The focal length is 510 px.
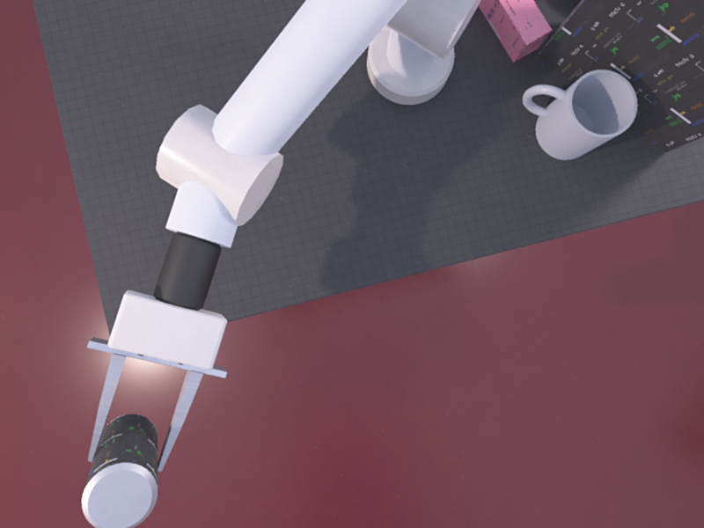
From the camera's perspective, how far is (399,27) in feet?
1.59

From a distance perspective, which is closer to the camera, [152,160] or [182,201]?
[182,201]

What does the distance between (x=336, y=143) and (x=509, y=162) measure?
214 mm

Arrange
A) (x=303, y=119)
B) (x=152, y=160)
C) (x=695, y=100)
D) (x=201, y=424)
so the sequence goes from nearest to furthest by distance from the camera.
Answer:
(x=303, y=119), (x=695, y=100), (x=152, y=160), (x=201, y=424)

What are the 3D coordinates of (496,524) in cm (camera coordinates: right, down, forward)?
(37.9, 68.1, 133.2)

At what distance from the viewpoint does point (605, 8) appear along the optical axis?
50.6 cm

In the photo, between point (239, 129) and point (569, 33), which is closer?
point (239, 129)

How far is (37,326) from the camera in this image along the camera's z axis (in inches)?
52.20

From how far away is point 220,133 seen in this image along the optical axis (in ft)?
1.43

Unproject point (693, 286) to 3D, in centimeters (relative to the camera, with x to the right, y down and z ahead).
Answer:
(92.7, 6.1, 138.2)

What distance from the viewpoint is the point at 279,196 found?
618mm

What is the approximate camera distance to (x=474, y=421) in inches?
52.95

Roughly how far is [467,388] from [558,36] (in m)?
0.97

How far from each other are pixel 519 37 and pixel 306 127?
27.1 centimetres

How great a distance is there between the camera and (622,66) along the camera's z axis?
1.830ft

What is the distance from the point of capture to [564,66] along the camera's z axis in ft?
2.03

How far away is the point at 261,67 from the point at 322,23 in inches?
2.44
